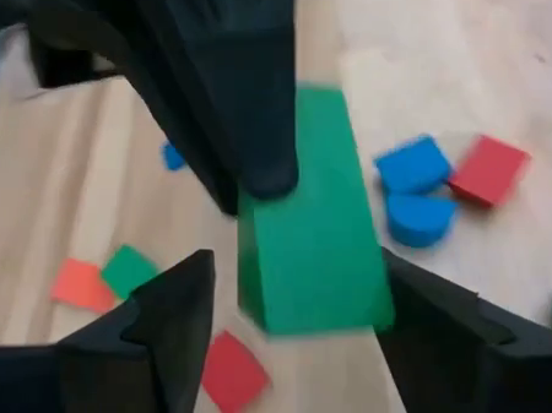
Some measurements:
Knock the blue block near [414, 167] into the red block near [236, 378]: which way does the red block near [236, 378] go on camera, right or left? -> left
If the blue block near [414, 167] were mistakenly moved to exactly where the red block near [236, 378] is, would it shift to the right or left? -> left
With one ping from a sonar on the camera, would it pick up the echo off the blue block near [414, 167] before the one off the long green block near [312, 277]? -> no
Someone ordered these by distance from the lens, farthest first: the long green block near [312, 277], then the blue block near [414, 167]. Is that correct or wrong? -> wrong
